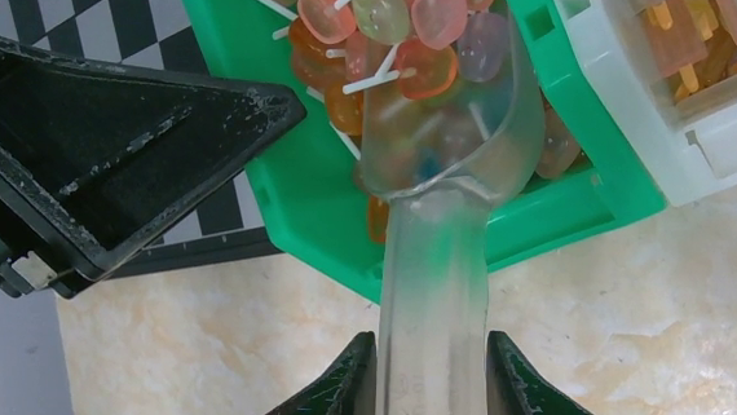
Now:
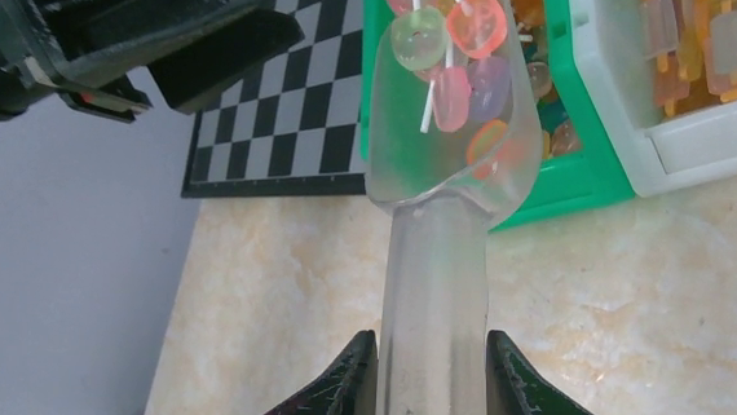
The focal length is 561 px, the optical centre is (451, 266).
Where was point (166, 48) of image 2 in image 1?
moved
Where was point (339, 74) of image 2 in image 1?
hidden
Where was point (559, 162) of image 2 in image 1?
[555, 190]
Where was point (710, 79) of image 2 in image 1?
[734, 25]
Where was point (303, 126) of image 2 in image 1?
hidden
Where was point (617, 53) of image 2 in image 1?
[629, 36]
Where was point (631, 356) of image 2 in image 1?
[696, 384]
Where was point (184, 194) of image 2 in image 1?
hidden
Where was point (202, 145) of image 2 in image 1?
hidden
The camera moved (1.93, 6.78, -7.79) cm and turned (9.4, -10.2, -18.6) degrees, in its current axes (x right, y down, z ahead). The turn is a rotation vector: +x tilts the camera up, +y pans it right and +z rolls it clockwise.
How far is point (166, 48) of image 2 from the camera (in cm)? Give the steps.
In image 1: it moved, so can't triangulate
Depth by eye ~ 22.0 cm
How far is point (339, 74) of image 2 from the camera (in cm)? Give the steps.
In image 1: hidden, so can't triangulate
Depth by eye ~ 40.9 cm
